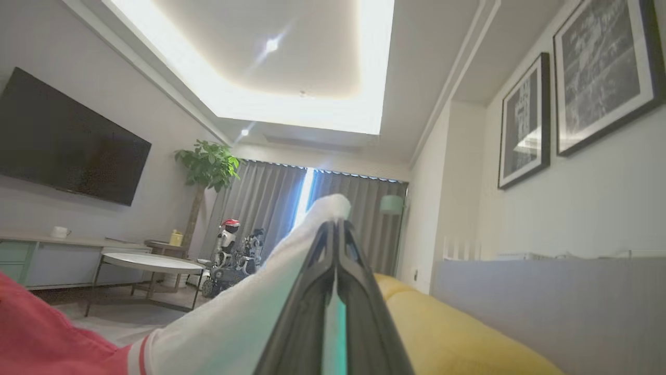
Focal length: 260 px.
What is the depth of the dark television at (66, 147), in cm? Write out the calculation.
Actual size ≈ 73.4 cm
Edges: (53, 188), (81, 104)
Size in the image = √((81 - 53)² + (188 - 104)²) = 89 px
Distance from the camera = focal length · actual size / size in the image = 260 · 73.4 / 89 = 214.4 cm
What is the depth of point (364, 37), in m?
2.030
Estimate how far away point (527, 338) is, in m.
0.667
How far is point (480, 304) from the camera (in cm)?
98.3
